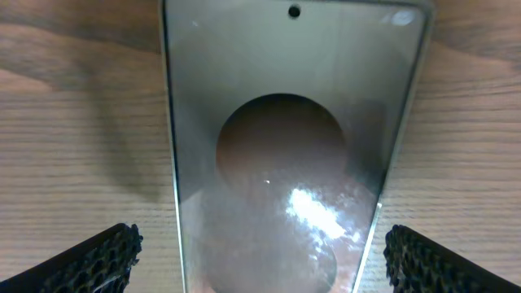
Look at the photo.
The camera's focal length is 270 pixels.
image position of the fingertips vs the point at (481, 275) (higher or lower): higher
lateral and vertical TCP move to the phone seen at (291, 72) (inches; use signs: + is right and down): [+0, -2]
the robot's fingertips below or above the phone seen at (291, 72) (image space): below
